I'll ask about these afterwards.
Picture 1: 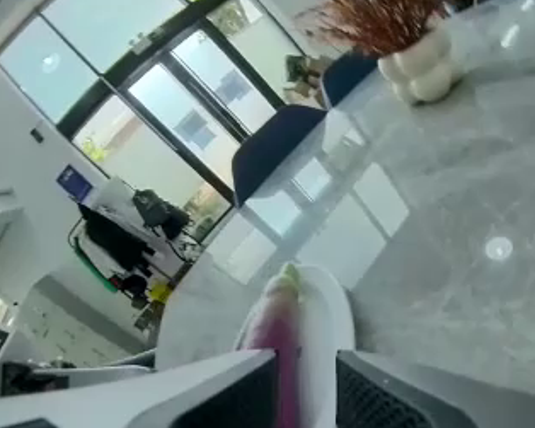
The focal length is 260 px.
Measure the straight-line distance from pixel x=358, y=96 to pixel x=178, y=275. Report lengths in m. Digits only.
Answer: 3.109
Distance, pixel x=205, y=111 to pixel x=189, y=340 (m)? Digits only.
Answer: 3.941
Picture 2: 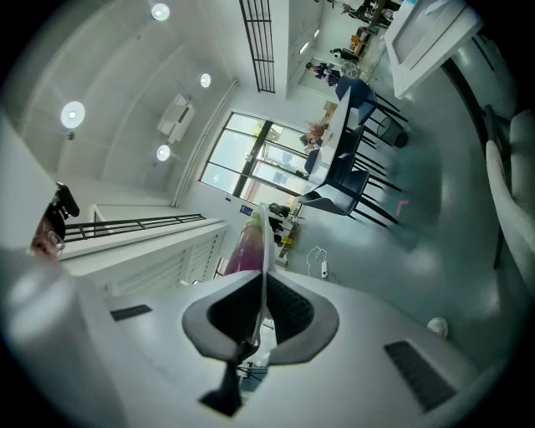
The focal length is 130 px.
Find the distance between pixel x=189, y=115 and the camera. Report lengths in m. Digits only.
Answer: 3.712
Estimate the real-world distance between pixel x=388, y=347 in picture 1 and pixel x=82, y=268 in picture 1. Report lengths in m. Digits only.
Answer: 4.173
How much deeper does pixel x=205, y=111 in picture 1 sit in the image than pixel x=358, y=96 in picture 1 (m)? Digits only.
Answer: 3.178
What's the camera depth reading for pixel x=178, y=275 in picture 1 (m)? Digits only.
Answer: 3.193
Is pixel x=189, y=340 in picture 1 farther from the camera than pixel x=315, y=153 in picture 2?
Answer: no
